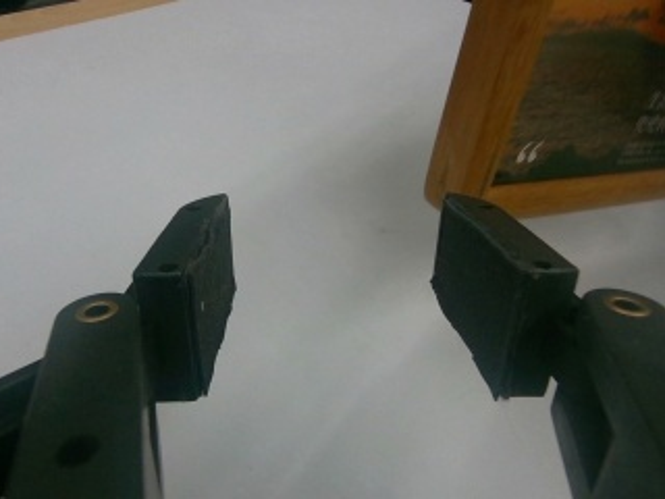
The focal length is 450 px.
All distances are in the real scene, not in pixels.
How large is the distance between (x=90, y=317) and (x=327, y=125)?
9.53 inches

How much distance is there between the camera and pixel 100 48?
319 millimetres

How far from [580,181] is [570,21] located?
62 millimetres

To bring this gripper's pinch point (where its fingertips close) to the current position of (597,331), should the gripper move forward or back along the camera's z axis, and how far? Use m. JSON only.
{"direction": "back", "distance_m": 0.037}

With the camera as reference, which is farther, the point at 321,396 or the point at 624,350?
the point at 321,396

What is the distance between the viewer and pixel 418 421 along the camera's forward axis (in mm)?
164

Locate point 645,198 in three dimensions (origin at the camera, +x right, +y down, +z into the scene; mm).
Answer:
(133, -22, 199)

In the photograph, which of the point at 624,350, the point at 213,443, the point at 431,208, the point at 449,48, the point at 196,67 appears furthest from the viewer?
the point at 449,48

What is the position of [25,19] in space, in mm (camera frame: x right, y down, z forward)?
(-256, -192, 360)

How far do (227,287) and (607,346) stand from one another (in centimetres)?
7.1

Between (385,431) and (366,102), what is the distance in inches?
9.25

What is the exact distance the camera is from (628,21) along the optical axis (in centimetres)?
15.7

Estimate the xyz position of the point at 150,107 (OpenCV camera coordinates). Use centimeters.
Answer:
(-11.4, -8.9, 27.7)

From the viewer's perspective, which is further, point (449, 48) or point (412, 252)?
point (449, 48)

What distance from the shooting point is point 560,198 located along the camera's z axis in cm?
18.3

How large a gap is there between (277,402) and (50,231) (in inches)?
5.05

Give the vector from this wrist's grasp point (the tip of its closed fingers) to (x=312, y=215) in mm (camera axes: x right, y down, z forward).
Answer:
(-9, -13, 124)

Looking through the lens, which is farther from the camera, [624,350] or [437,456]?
[437,456]

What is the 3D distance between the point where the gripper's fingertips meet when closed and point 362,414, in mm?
85

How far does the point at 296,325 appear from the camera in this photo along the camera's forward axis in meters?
0.18

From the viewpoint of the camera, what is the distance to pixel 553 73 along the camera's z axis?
0.512 feet

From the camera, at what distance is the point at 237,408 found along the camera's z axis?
155 mm

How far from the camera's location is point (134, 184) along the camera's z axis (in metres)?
0.23

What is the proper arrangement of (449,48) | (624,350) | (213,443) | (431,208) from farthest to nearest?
(449,48)
(431,208)
(213,443)
(624,350)

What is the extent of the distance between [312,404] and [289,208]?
0.344 ft

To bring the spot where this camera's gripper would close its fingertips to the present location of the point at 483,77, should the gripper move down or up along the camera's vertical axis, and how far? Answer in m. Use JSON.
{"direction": "up", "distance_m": 0.053}

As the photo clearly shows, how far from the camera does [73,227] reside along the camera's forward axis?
0.20m
